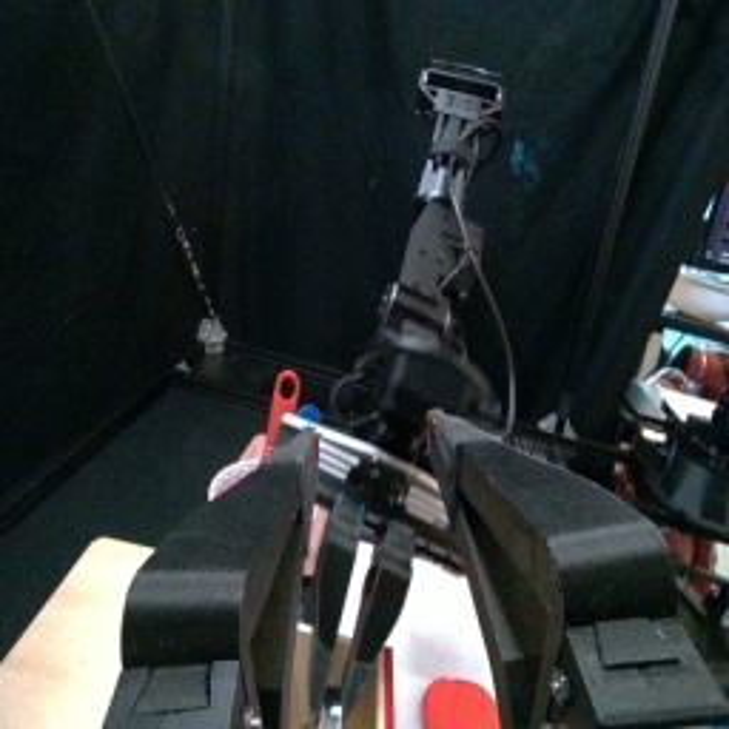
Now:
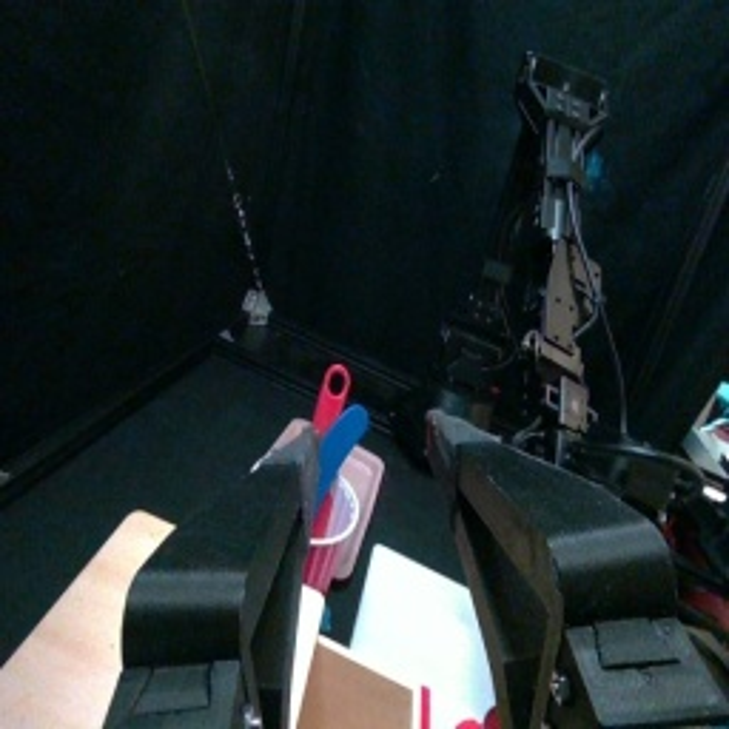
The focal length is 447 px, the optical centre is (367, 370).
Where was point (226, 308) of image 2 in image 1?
[180, 341]
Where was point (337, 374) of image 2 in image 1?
[287, 381]
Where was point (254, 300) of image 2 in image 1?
[209, 328]
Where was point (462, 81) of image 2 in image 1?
[388, 89]
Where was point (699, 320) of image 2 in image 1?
[625, 279]
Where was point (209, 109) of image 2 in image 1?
[143, 148]
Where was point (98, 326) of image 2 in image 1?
[48, 374]
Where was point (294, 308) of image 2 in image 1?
[249, 331]
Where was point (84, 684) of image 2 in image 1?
[58, 701]
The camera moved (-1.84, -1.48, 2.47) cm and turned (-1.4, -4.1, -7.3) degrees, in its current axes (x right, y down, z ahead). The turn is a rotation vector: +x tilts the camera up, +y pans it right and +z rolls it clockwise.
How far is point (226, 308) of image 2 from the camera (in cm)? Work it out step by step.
Match in image 1: (180, 341)
Lens distortion: small, but non-square pixels can throw off triangulation
Depth by eye ≈ 73.9 cm
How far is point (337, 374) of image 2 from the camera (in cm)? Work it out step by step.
Match in image 1: (287, 381)
Lens distortion: small
With the camera's turn undone = (287, 381) rotated by (1.4, 4.1, 7.3) degrees = (320, 362)
Shift in x = 320 - 337 = -17 px
Pixels from centre = 320 - 367 = -47 px
Depth = (focal length * move right - pixels from centre * move ahead) / shift = (447 * (-1.84) - (-47) * 2.47) / (-17) = (-822.48 - (-116.09)) / (-17) = -706.39 / (-17) = 41.6 cm
